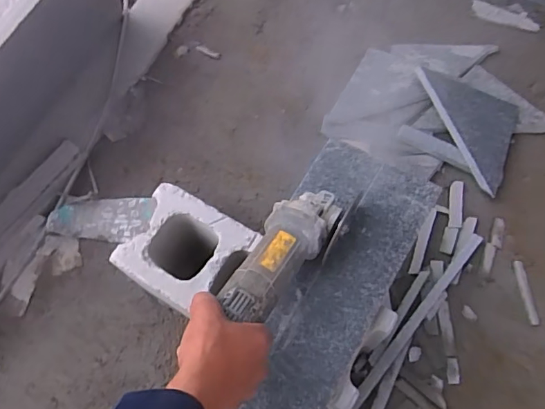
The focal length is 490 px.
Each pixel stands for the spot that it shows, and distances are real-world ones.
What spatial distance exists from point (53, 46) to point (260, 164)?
0.432 m

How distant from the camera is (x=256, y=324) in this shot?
0.502m

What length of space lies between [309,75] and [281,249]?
0.538 m

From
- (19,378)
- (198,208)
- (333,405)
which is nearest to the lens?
(333,405)

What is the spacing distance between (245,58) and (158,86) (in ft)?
0.631

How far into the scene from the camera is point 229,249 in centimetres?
67.9

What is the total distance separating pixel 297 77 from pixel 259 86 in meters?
0.080

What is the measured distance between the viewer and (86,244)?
897 mm

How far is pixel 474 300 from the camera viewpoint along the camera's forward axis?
822 mm

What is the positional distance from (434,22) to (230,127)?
0.490 meters

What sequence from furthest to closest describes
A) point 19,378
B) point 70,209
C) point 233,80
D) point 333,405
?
point 233,80 → point 70,209 → point 19,378 → point 333,405

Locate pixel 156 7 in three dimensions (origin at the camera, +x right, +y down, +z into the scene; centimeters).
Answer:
(-25.5, -43.4, 107.0)

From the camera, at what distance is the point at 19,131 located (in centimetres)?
94.7

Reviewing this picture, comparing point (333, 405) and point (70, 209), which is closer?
point (333, 405)

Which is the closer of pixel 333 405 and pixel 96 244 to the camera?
pixel 333 405

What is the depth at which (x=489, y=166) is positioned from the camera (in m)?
0.886

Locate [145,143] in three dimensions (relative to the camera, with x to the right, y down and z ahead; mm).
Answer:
(-254, -123, 975)

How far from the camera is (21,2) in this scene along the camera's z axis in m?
0.756

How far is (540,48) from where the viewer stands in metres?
1.003

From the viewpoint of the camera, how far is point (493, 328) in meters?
0.807

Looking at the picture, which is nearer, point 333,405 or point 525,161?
point 333,405

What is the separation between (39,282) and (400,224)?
640 millimetres

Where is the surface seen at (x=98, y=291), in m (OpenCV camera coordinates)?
(-0.308, 0.153, 0.860)
